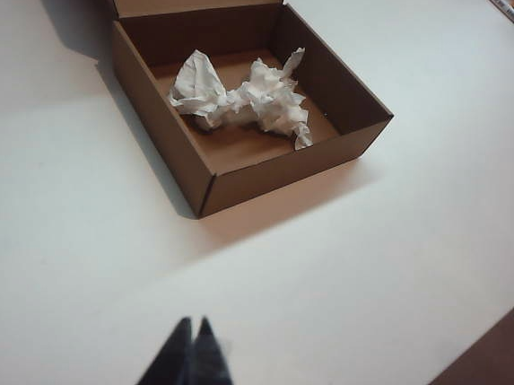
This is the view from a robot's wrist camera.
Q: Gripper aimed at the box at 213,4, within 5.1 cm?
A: Yes
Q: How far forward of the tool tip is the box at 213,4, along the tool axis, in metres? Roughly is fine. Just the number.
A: 0.39
